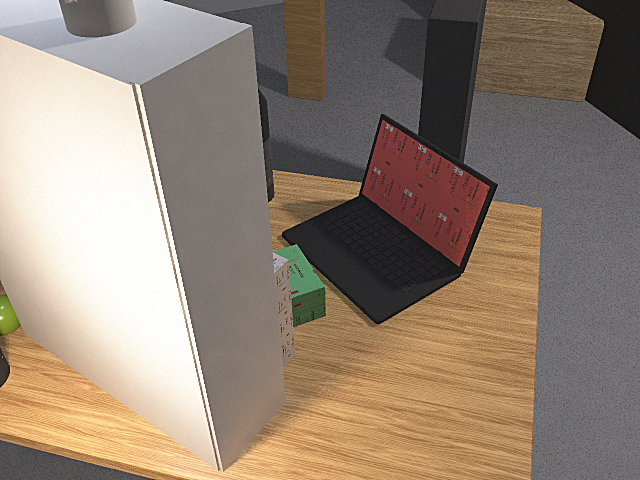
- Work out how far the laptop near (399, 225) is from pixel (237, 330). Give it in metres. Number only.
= 0.61
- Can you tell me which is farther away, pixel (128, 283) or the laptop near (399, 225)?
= laptop near (399, 225)
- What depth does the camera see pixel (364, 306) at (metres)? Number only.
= 1.23
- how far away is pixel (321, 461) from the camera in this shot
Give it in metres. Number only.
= 1.00
